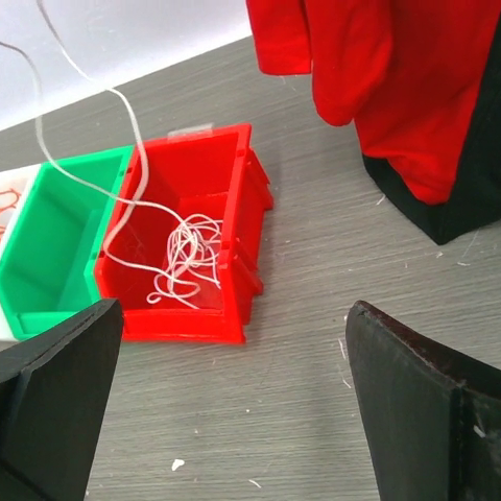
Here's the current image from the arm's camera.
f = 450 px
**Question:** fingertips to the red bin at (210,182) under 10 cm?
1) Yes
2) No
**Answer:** 2

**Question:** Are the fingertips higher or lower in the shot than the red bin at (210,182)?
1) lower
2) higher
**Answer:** 1

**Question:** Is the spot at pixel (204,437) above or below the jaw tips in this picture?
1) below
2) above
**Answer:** 1

